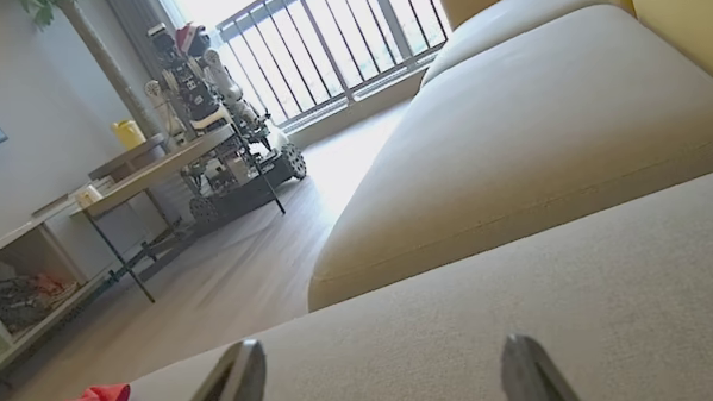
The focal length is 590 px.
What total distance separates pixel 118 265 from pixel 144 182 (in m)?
0.587

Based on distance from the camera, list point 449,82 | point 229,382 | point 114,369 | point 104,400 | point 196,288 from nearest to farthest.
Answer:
point 229,382 < point 104,400 < point 449,82 < point 114,369 < point 196,288

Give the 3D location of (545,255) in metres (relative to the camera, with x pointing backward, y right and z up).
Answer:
(-0.411, 0.133, -0.039)

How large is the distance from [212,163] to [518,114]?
2689 mm

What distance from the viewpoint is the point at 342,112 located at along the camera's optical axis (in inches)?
157.11

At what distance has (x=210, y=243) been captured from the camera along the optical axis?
115.00 inches

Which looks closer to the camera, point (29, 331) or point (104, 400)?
point (104, 400)

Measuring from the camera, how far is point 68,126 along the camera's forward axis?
11.034 feet

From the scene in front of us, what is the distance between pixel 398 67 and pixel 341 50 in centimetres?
41.0

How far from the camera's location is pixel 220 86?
10.299ft

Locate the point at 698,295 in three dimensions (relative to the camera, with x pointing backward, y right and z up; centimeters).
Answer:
(-29.6, 17.5, -4.9)

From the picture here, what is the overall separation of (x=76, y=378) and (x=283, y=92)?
272.4 cm

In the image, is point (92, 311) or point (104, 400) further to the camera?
point (92, 311)

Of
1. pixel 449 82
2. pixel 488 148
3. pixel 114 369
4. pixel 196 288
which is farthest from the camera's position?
pixel 196 288

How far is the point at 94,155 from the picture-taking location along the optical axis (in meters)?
3.425

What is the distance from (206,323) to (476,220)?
1.412m

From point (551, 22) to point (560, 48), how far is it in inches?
14.70

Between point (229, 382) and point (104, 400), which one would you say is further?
point (104, 400)

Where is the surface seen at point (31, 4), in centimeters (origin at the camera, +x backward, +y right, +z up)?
(-340.1, -179.0, 107.8)

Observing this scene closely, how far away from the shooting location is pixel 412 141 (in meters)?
1.116

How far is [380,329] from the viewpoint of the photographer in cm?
43.5

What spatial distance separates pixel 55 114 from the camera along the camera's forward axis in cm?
330.6

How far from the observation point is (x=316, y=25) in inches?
162.44
